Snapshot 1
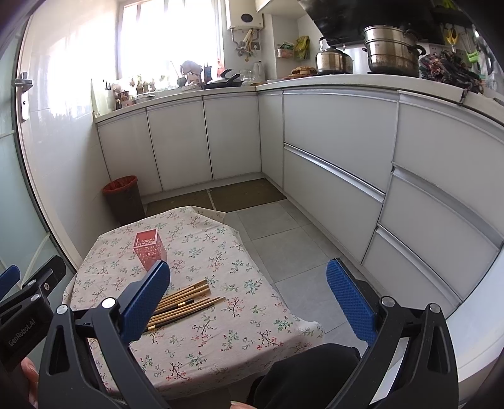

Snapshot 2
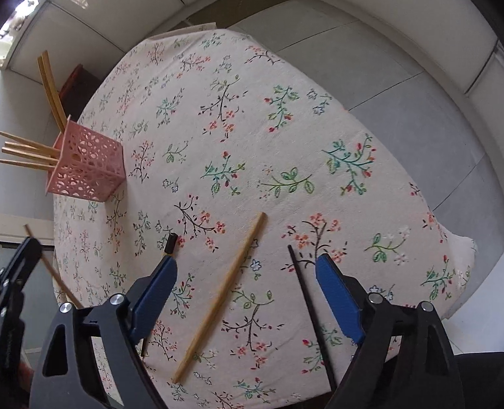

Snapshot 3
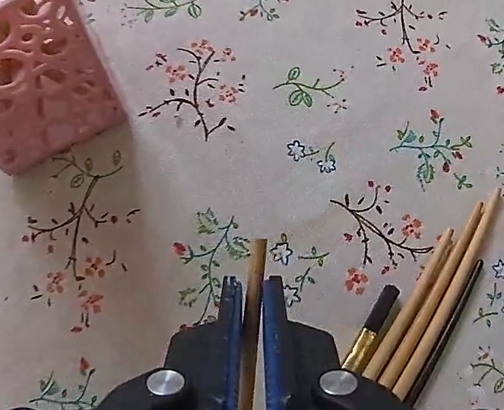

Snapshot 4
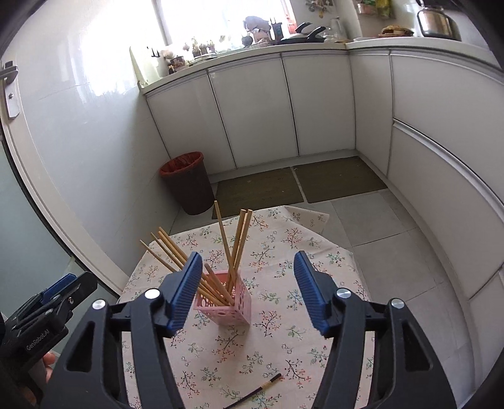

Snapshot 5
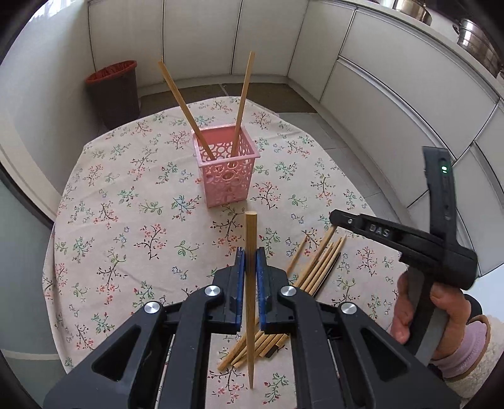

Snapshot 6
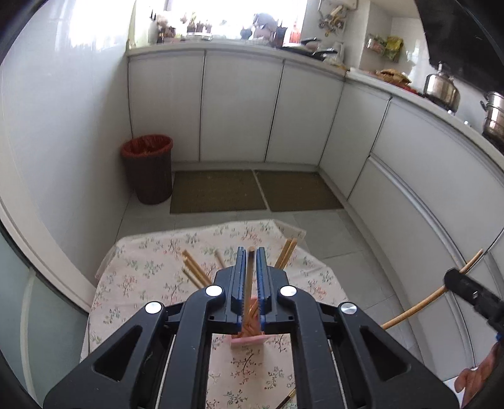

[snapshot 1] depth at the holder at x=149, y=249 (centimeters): 47.4
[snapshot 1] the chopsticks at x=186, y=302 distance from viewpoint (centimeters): 41.8
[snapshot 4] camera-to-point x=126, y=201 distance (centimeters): 71.6
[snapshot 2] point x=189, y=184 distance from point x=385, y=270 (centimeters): 19.0
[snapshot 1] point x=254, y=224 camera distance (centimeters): 113.3
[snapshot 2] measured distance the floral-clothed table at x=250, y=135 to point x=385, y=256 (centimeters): 15.3
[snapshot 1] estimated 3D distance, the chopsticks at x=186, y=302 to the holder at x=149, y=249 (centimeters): 17.6
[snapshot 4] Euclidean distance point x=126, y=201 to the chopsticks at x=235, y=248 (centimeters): 65.4
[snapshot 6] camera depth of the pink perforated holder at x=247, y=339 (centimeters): 24.0
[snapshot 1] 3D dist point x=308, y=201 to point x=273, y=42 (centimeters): 145.0
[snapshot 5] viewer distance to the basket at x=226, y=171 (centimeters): 24.4
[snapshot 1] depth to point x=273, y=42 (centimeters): 123.2
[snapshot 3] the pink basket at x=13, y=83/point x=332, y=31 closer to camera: pink basket at x=13, y=83
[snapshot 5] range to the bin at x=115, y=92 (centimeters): 57.4
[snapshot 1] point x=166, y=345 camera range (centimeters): 31.7
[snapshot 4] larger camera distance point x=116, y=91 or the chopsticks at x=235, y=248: point x=116, y=91
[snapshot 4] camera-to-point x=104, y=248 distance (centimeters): 54.9
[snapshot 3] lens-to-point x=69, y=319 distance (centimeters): 19.0
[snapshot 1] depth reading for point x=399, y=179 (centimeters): 44.0
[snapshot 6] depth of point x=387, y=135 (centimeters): 69.7
